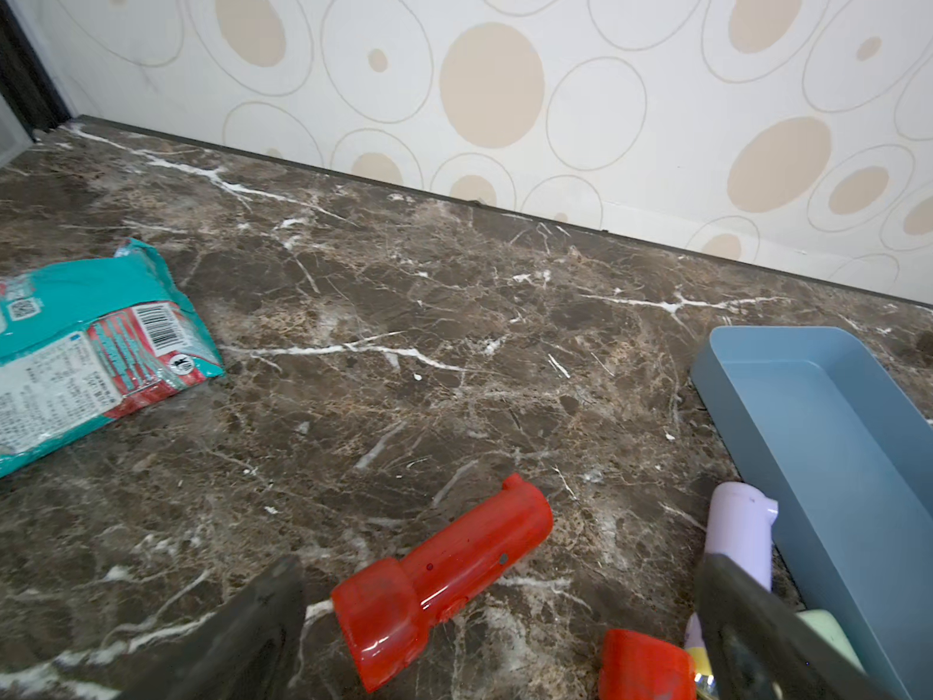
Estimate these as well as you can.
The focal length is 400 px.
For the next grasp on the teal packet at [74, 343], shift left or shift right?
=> left
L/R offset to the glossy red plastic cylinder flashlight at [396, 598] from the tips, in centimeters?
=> left: 5 centimeters
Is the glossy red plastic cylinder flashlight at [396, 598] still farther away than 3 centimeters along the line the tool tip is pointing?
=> yes
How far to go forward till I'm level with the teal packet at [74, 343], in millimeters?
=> approximately 143 millimeters
